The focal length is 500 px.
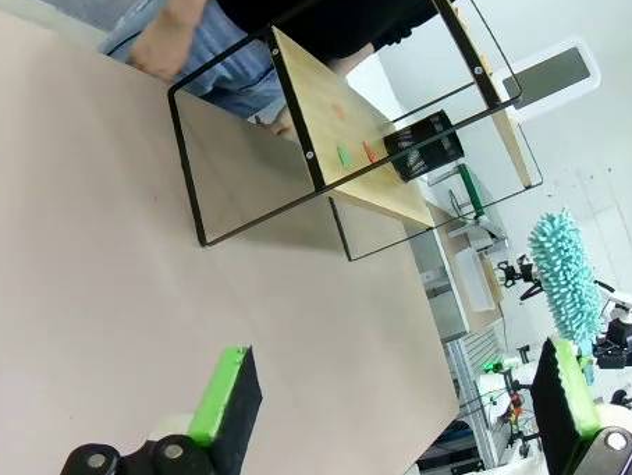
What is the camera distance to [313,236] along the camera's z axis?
829mm

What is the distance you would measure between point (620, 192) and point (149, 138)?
324.3 cm

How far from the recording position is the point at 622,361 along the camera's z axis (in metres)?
0.896

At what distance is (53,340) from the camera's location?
342 millimetres

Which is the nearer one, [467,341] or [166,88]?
[166,88]

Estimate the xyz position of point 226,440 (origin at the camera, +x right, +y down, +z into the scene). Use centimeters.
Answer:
(-1.9, 4.6, 10.6)

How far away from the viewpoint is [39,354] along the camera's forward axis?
1.068 feet

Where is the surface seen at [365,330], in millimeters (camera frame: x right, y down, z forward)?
(88, 163, 873)

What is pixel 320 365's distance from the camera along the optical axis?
693 millimetres

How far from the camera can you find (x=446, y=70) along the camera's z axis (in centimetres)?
269.4

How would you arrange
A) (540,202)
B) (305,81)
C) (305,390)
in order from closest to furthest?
(305,81) < (305,390) < (540,202)

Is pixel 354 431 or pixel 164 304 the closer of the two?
pixel 164 304

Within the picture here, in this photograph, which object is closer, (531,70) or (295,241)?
(531,70)

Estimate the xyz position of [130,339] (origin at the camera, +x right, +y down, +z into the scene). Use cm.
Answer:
(-16.0, 9.0, 41.2)

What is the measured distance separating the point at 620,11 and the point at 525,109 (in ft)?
9.082

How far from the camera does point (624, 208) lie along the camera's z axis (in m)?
2.885

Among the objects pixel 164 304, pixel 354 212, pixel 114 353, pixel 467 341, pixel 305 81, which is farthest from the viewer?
pixel 467 341

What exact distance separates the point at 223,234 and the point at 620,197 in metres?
3.176

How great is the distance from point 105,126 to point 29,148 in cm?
10.8

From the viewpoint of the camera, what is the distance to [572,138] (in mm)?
3116

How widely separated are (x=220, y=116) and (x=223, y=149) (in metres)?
0.059

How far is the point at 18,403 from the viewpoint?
0.295m

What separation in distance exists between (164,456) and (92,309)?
331 millimetres
